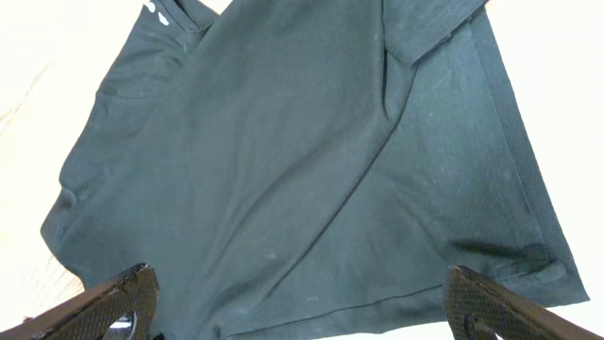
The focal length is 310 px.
Estimate the real-world distance between point <286, 113> and point <73, 277>. Report lengths in centimeters. Round it. Leave out the unit. Answer: 41
what is distance of point <411, 63> to the camera
Report lengths in centimeters. Round it. Leave out the unit. Answer: 28
Kindly provide the distance between point <284, 33> and point <122, 79>. Report lengths in centimeters. Round it. Leave out the unit. Answer: 24
Given 20 cm, is point <73, 277> nearer the camera than that? Answer yes or no. Answer: No
What's the depth of point <148, 247> in this frame (centimeters)? Round it. Leave out the unit. Answer: 39
